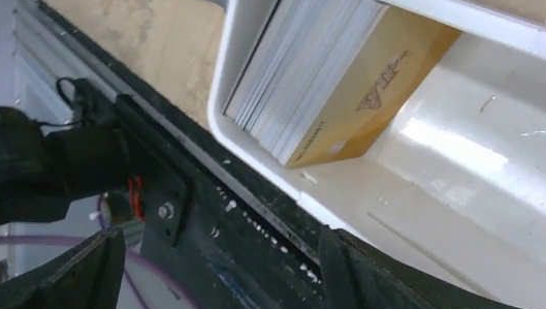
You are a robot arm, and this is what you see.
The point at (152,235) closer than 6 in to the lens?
No.
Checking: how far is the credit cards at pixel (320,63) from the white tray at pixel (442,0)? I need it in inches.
2.1
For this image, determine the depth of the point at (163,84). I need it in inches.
14.1
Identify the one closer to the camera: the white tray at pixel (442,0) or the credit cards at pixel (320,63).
white tray
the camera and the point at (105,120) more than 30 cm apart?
Yes.
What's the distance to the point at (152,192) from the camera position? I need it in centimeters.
37.7
